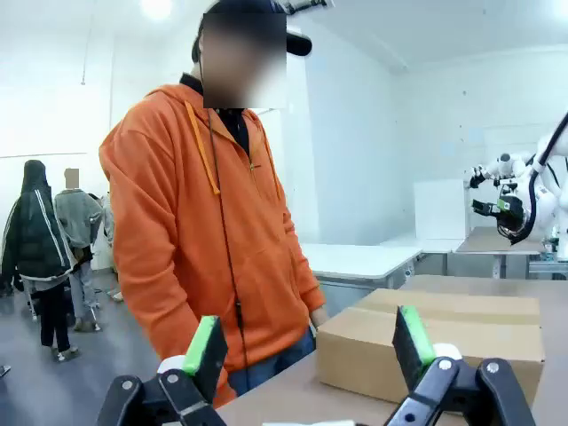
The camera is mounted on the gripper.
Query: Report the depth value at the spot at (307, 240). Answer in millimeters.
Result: 2273 millimeters
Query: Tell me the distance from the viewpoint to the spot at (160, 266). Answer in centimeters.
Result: 47.4 centimeters
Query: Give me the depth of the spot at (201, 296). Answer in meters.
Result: 0.557 meters
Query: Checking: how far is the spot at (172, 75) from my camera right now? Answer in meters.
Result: 3.700 meters
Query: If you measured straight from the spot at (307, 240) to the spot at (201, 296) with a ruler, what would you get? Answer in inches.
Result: 68.7 inches
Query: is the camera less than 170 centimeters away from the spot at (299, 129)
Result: No
